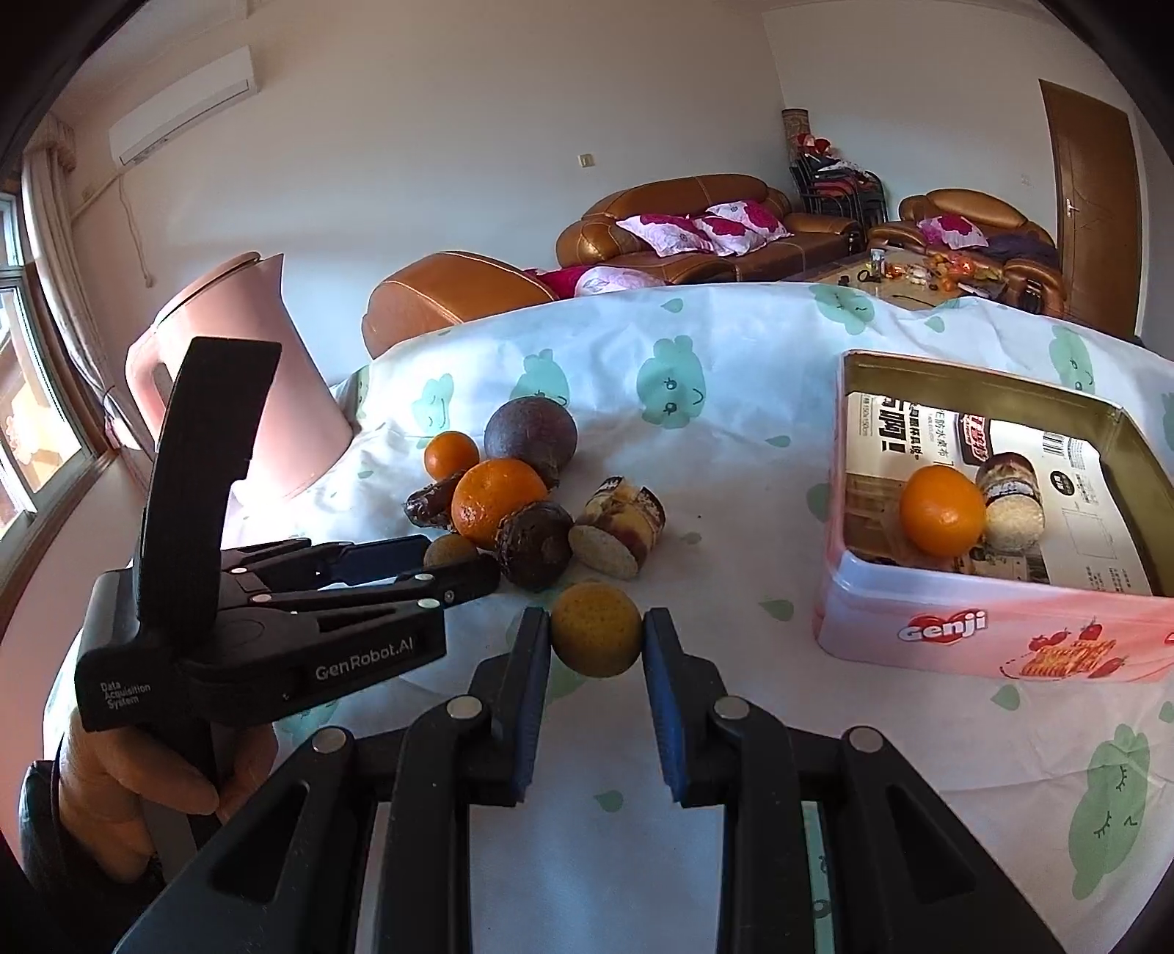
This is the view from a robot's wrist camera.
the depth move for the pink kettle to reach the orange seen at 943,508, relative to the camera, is closer
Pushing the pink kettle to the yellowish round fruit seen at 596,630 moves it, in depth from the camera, closer
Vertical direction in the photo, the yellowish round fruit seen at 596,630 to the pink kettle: up.
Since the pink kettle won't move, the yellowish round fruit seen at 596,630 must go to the left in the image to meet it.
